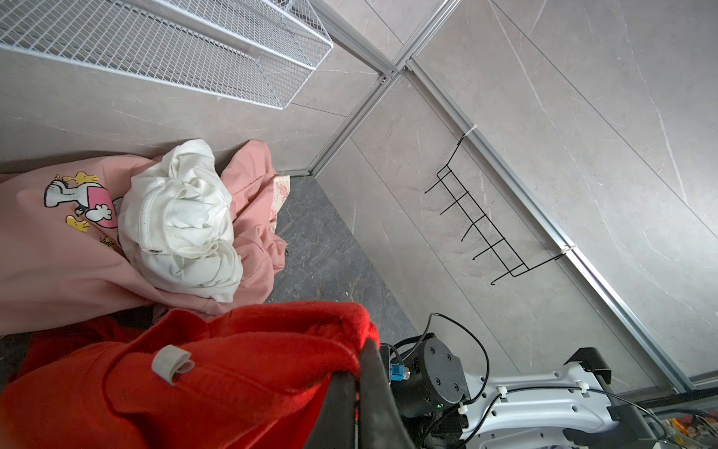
Does hugging the left side of the frame give less or more clearance from the cloth at column 71, row 279 than hugging the right side? Less
Panning which way, left or right, would carry the cloth at column 71, row 279 out of view before it ever reaches the centre? Right
